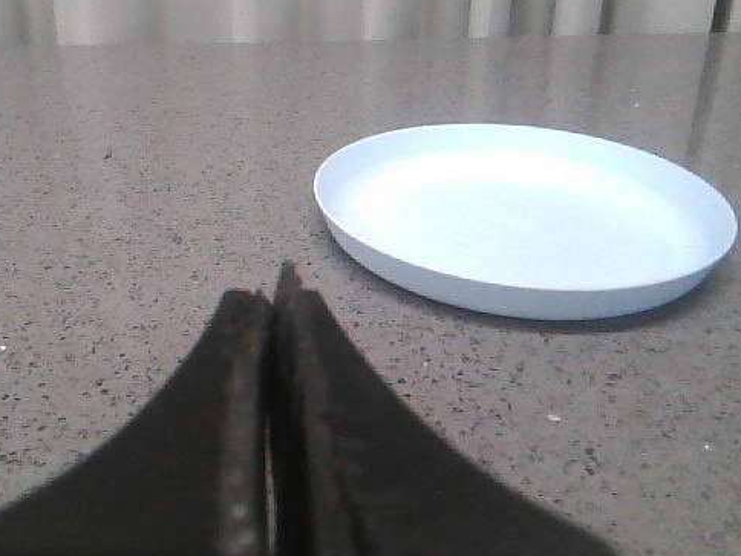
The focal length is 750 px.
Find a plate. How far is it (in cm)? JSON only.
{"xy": [527, 293], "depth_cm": 27.4}
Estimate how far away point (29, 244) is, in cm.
34.9
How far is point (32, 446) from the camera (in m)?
0.228
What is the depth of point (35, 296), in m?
0.308
